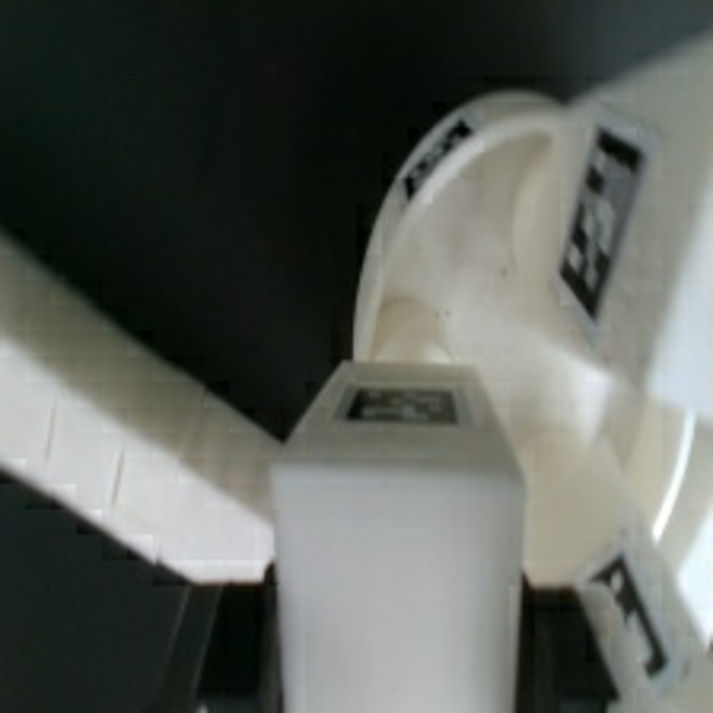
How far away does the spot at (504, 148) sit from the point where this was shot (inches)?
6.2 inches.
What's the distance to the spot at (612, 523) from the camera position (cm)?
14.7 centimetres.
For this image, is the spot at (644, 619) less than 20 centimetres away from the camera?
Yes.
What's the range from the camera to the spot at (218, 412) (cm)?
17.5 centimetres.
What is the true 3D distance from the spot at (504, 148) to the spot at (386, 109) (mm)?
38 millimetres.
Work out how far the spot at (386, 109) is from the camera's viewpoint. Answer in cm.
16.0 centimetres.
